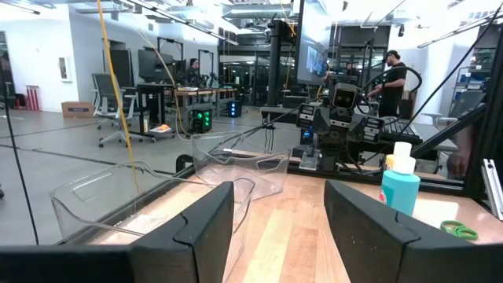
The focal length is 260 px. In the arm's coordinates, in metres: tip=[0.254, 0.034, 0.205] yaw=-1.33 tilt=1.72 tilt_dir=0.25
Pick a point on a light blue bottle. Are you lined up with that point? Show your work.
Light blue bottle: pixel (401, 181)
Going straight down, the gripper lands: below the picture
Gap right in the picture ~ 0.207 m
Gap up in the picture ~ 0.248 m
Picture right, in the arm's axes = (cos(yaw), sin(yaw)) = (cos(-1.33), sin(-1.33)) = (0.238, -0.971)
Picture up, in the arm's axes = (-sin(yaw), cos(yaw)) = (0.971, 0.238)
Move = gap right * picture right + gap up * picture up = 0.207 * (0.238, -0.971) + 0.248 * (0.971, 0.238) = (0.290, -0.142) m
New position = tip + move = (0.254, 0.034) + (0.290, -0.142) = (0.544, -0.108) m
Distance to move = sqrt(0.290**2 + (-0.142)**2) = 0.323 m
Lined up (within 0.02 m)? 0.323 >= 0.02, so no
